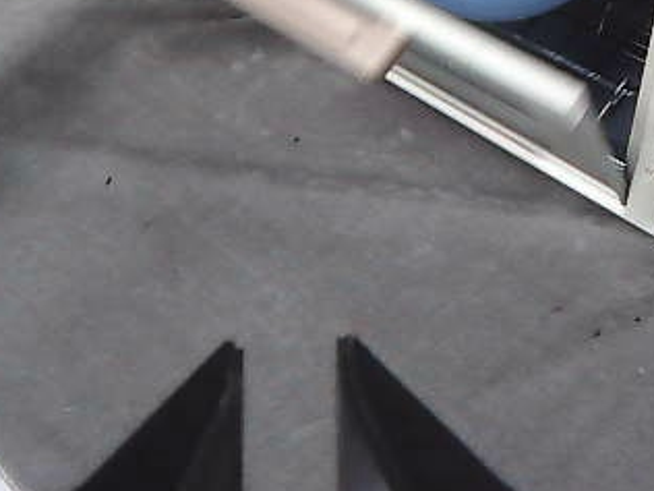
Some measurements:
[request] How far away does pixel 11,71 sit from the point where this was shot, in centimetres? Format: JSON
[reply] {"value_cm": 64.8}
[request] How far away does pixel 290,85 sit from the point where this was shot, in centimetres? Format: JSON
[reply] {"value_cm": 60.9}
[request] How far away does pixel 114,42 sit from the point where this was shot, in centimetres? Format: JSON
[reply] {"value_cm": 65.0}
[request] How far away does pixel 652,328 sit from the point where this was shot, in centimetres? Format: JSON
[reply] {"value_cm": 49.6}
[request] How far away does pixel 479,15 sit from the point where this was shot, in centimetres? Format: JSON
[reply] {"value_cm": 45.4}
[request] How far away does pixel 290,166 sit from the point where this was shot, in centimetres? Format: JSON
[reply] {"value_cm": 57.6}
